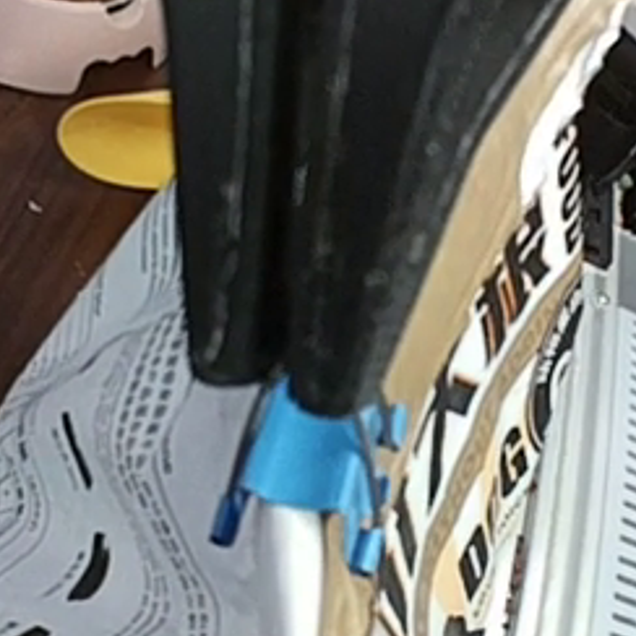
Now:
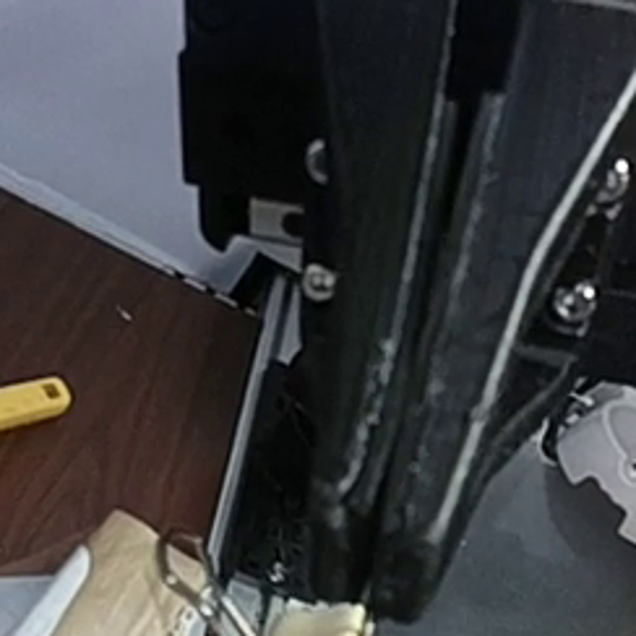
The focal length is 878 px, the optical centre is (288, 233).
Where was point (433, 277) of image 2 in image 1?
moved
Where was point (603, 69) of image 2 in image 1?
moved
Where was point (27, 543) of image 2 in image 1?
hidden
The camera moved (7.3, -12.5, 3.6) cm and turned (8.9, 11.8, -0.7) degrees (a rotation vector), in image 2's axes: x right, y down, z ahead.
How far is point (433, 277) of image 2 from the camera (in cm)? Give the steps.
Match in image 1: it moved, so can't triangulate
Estimated depth ~ 9.3 cm
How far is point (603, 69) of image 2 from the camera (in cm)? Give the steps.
Match in image 1: it moved, so can't triangulate
Estimated depth ~ 10.1 cm
